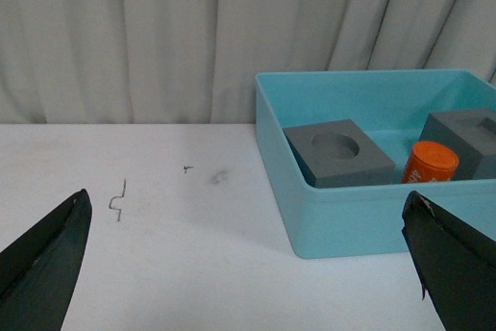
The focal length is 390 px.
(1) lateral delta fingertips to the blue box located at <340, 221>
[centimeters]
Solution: Right 11.8 centimeters.
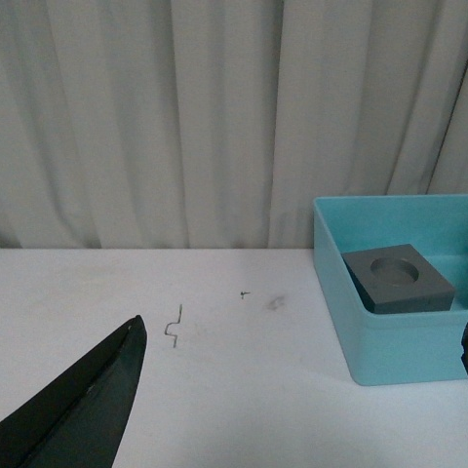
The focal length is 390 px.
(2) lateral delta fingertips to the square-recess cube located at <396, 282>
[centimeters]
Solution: Right 13.7 centimeters.
